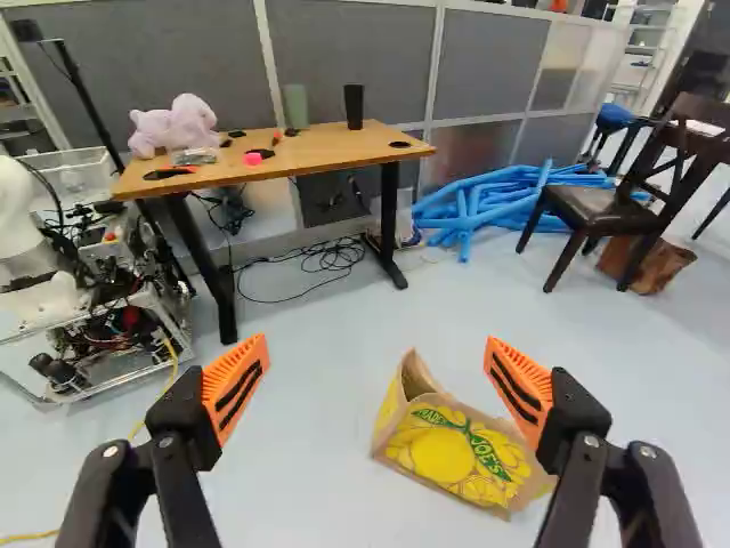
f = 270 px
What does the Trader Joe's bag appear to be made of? Paper
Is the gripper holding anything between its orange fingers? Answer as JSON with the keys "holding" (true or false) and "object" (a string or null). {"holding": false, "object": null}
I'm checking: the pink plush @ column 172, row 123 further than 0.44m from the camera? Yep
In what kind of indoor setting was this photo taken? A robotics lab or workshop
